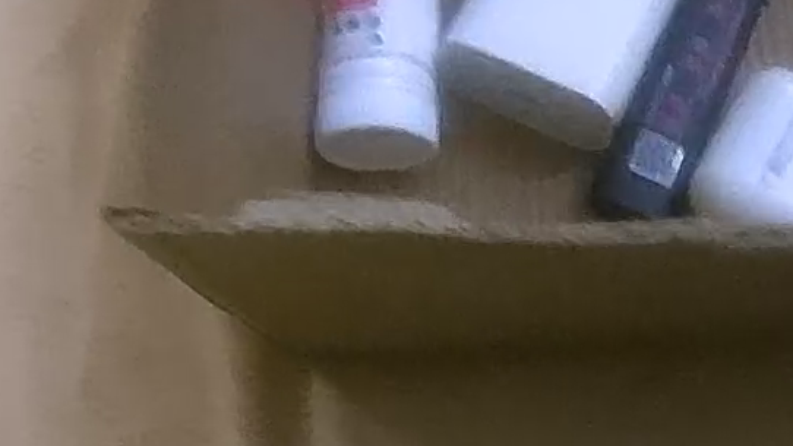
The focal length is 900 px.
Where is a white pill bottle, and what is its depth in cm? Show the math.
Position in the image: (379, 56)
Endpoints: (320, 54), (437, 56)
Apparent size = √((437 − 320)² + (56 − 54)²) = 117 px
True size ≈ 2.5 cm
Distance from the camera = focal length × true size ÷ apparent size = 900 × 2.5 ÷ 117 = 19.2 cm
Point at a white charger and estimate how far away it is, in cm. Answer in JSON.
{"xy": [577, 19], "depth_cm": 18.5}
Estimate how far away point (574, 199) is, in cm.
19.8
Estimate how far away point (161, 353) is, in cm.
18.8
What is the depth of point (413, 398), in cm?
18.5
